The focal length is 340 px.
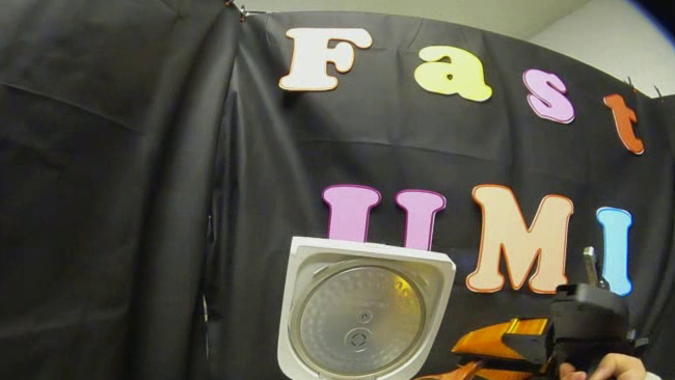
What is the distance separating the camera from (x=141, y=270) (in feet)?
1.86

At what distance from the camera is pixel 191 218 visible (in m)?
0.70

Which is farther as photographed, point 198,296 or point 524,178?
point 524,178

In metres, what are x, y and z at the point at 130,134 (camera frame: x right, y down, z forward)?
(-0.373, -0.140, 0.532)

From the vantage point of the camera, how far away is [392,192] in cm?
88.3

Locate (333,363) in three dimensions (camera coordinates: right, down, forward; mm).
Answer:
(6, 267, 400)

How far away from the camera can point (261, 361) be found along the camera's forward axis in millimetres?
733

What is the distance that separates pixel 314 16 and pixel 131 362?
4.475 feet

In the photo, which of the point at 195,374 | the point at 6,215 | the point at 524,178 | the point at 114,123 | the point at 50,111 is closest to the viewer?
the point at 6,215

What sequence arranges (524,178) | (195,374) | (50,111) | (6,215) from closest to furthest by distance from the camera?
(6,215) → (50,111) → (195,374) → (524,178)

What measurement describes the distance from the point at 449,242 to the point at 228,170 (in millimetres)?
609

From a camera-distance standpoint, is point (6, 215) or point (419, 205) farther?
point (419, 205)

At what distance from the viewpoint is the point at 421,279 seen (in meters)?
0.42

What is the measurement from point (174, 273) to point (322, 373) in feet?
1.40

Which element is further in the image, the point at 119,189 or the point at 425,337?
the point at 119,189

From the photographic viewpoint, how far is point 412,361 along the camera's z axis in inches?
15.84

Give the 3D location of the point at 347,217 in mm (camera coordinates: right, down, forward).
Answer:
(27, 81, 881)

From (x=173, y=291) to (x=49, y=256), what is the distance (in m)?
0.34

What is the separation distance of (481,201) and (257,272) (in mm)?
621

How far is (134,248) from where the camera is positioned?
525 millimetres

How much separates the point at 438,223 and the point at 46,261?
844 mm

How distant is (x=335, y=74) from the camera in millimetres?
1015

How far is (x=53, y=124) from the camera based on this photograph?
0.34 meters
